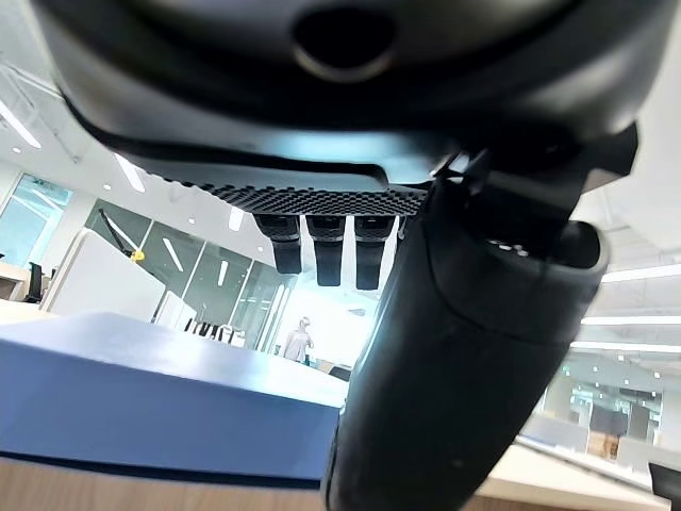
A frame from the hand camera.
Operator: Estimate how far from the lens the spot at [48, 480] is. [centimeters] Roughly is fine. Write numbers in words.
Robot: Twelve centimetres.
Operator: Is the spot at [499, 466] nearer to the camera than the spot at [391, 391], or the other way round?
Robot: The spot at [391, 391].
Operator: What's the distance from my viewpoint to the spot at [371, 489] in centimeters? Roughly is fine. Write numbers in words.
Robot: Nine centimetres.
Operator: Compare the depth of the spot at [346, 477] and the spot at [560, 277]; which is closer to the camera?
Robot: The spot at [560, 277].
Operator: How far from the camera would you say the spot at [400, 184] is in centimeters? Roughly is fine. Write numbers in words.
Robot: Eight centimetres.
